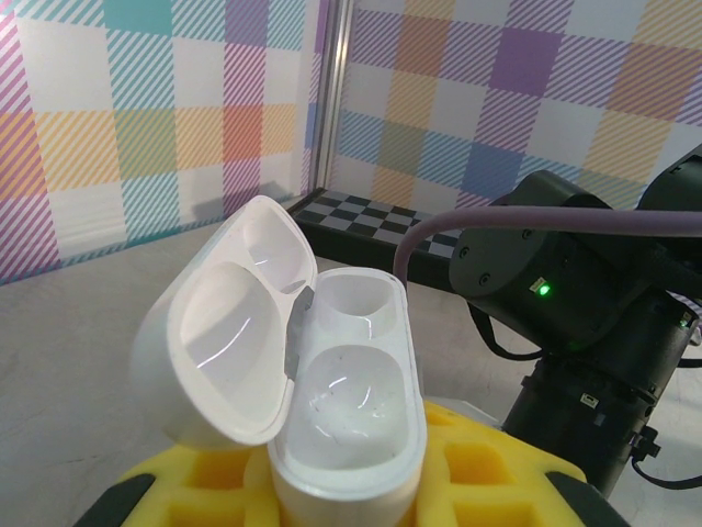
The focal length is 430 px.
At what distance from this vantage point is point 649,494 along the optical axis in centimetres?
33.4

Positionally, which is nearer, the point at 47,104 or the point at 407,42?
the point at 47,104

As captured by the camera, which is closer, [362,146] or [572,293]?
[572,293]

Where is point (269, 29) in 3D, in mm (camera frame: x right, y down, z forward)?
(-120, -373, 677)

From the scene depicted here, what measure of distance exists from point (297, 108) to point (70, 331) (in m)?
0.56

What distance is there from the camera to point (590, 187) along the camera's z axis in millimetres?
661

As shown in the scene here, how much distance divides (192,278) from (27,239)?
548 millimetres

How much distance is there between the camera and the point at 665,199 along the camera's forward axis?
203 mm

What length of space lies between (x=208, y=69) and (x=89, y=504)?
1.806 ft

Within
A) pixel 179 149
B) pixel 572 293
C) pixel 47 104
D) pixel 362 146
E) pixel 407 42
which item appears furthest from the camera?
pixel 362 146

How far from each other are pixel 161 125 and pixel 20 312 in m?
0.29

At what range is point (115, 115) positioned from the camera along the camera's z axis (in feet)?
1.71

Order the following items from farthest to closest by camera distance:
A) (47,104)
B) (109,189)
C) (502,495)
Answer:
(109,189)
(47,104)
(502,495)

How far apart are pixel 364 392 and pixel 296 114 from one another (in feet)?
2.65

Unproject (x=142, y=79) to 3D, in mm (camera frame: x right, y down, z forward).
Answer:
(-254, -232, 535)

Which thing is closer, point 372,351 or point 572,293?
point 372,351

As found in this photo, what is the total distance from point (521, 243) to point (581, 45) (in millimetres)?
594

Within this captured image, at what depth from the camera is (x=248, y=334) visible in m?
0.06

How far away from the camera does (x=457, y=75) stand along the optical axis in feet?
2.35

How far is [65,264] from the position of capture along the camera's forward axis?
1.742 ft

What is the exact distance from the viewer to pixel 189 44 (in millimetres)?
572

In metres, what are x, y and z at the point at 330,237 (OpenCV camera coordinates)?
(-0.020, -0.038, 0.608)

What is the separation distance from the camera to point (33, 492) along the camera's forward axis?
0.27 m
